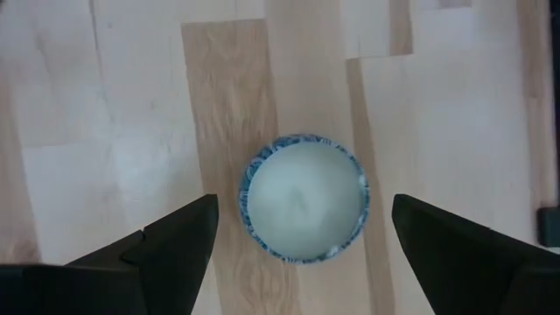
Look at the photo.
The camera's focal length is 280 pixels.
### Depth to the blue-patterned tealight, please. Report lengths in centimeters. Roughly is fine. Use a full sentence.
The picture puts the blue-patterned tealight at a depth of 13 centimeters.

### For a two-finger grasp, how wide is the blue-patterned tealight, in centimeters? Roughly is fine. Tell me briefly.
For the blue-patterned tealight, the width is 6 centimeters.

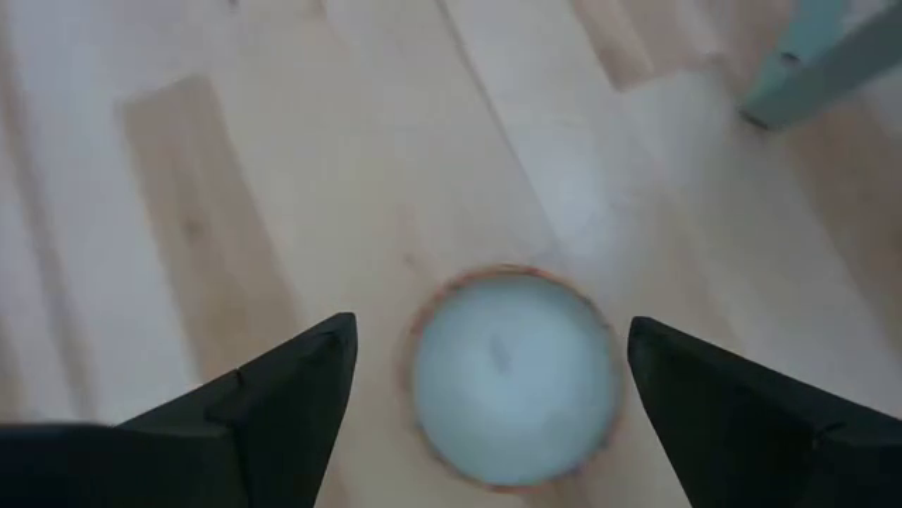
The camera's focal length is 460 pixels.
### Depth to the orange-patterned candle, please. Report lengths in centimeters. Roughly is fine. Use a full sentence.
The picture puts the orange-patterned candle at a depth of 13 centimeters.

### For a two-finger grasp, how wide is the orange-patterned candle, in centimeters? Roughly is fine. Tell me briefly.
For the orange-patterned candle, the width is 6 centimeters.

